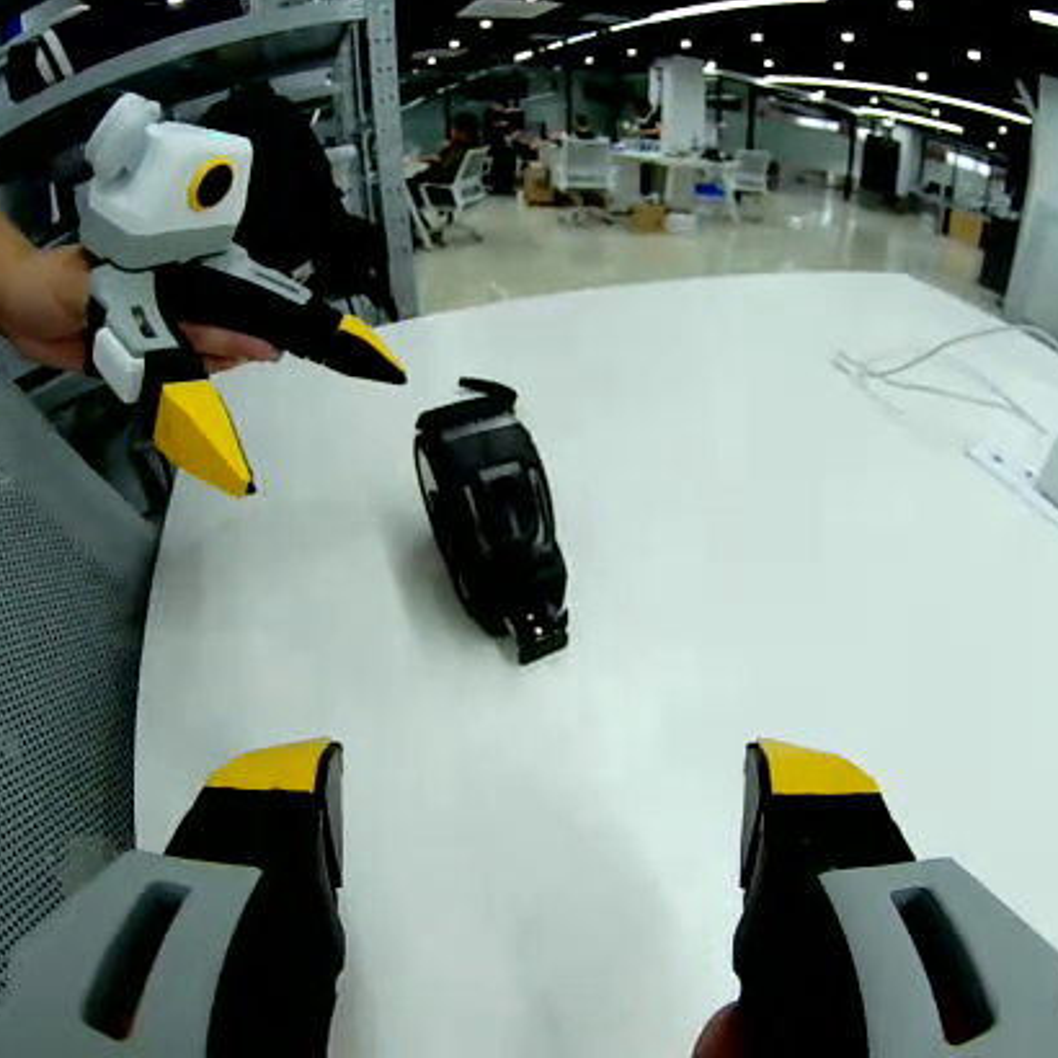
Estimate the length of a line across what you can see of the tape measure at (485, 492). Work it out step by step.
Real span ≈ 11.8 cm
Edge pixels: (455, 402), (541, 659)
Span in pixels = √((541 − 455)² + (659 − 402)²) = 271 px
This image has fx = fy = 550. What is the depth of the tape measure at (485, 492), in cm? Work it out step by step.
Distance = focal length × real span / span in pixels = 550 × 11.8 / 271 = 23.9 cm
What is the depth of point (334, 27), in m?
0.865
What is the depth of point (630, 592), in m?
0.253
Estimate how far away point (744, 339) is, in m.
0.496
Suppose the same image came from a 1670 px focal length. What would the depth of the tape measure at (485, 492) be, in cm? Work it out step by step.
Distance = focal length × real span / span in pixels = 1670 × 11.8 / 271 = 72.7 cm
